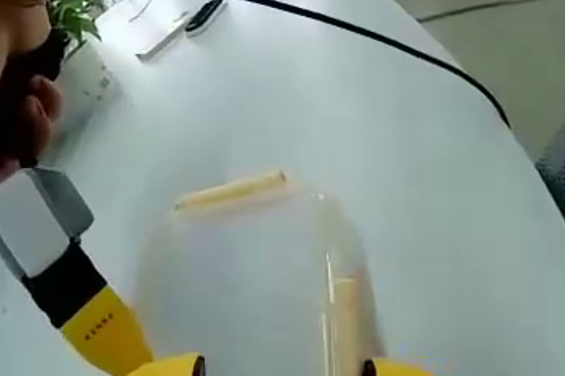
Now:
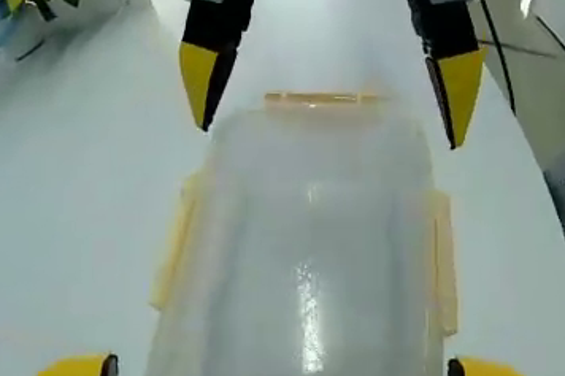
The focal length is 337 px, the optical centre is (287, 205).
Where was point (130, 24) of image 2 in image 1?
[112, 115]
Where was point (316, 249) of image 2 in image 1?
[283, 324]
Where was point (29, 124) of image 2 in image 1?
hidden
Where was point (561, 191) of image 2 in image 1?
[559, 179]
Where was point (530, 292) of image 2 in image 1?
[532, 317]
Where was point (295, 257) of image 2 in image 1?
[265, 335]
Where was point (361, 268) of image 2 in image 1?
[328, 336]
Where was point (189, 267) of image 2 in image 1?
hidden
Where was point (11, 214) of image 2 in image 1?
[42, 326]
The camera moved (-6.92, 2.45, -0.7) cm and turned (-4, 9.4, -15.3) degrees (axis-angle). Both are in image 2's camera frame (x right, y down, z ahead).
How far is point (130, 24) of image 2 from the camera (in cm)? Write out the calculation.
Same point in image 1: (112, 115)
Lens distortion: too large to triangulate
Depth by eye ≈ 41.6 cm
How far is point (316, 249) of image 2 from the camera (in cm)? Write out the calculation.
Same point in image 1: (283, 324)
Lens distortion: small
With the camera's turn undone = (283, 324) rotated by (4, -9.4, 15.3) degrees = (200, 288)
Shift in x = 200 - 316 = -116 px
Pixels from centre = 200 - 287 = -87 px
Depth = (focal length × move right - pixels from centre × move ahead) / shift = (337 × (-6.92) - (-87) × (-0.7)) / (-116) = (-2332.04 - 60.9) / (-116) = -2392.94 / (-116) = 20.6 cm
